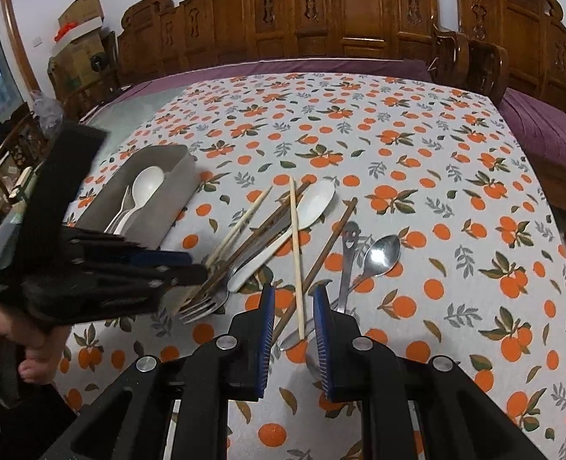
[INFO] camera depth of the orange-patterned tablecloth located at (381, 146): 34.9 cm
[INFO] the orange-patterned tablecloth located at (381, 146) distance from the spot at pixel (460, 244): 18.7 cm
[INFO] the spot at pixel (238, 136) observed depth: 42.5 cm
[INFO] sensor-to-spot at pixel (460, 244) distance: 22.9 cm
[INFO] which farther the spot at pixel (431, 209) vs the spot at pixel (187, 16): the spot at pixel (187, 16)
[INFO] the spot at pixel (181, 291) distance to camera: 24.9 cm
